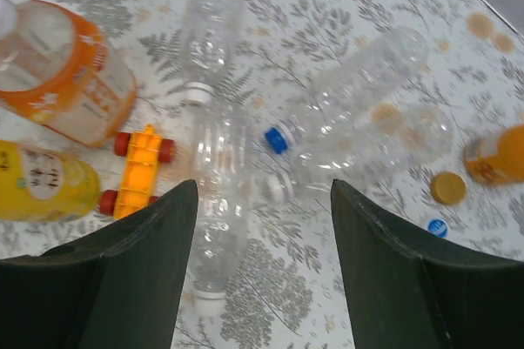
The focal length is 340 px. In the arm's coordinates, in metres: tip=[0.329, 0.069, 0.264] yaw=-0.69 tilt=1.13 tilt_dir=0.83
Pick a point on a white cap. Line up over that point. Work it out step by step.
White cap: at (3, 16)
Going straight down, the gripper lands at: (246, 213)
Offset right in the image ≈ -0.161 m
Offset up in the image ≈ 0.111 m
Image right, in the arm's axes = (cos(yaw), sin(yaw)) = (cos(-0.69), sin(-0.69)) = (0.771, -0.637)
Image up, in the arm's axes = (-sin(yaw), cos(yaw)) = (0.637, 0.771)
Move = offset right × image right + offset up × image up = -0.161 × (0.771, -0.637) + 0.111 × (0.637, 0.771) = (-0.053, 0.188) m
New position = tip + move = (0.329, 0.069) + (-0.053, 0.188) = (0.276, 0.257) m
Distance to move = √((-0.053)² + 0.188²) = 0.195 m
Lined up before the move (within 0.02 m)? 0.195 ≥ 0.02, so no
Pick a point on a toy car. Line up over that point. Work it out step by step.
Toy car: at (144, 148)
Going straight down, the gripper lands at: (246, 213)
Offset right in the image ≈ -0.113 m
Offset up in the image ≈ 0.069 m
Image right, in the arm's axes = (cos(yaw), sin(yaw)) = (cos(-0.69), sin(-0.69)) = (0.771, -0.637)
Image up, in the arm's axes = (-sin(yaw), cos(yaw)) = (0.637, 0.771)
Move = offset right × image right + offset up × image up = -0.113 × (0.771, -0.637) + 0.069 × (0.637, 0.771) = (-0.043, 0.125) m
New position = tip + move = (0.329, 0.069) + (-0.043, 0.125) = (0.286, 0.194) m
Distance to move = √((-0.043)² + 0.125²) = 0.132 m
Lined up before the move (within 0.02 m)? 0.132 ≥ 0.02, so no
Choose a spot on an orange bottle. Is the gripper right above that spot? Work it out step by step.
Orange bottle: at (509, 157)
Going straight down, the gripper lands at: (246, 213)
Offset right in the image ≈ 0.274 m
Offset up in the image ≈ 0.058 m
Image right, in the arm's axes = (cos(yaw), sin(yaw)) = (cos(-0.69), sin(-0.69)) = (0.771, -0.637)
Image up, in the arm's axes = (-sin(yaw), cos(yaw)) = (0.637, 0.771)
Move = offset right × image right + offset up × image up = 0.274 × (0.771, -0.637) + 0.058 × (0.637, 0.771) = (0.248, -0.130) m
New position = tip + move = (0.329, 0.069) + (0.248, -0.130) = (0.577, -0.061) m
Distance to move = √(0.248² + (-0.130)²) = 0.280 m
Lined up (within 0.02 m)? 0.280 ≥ 0.02, so no
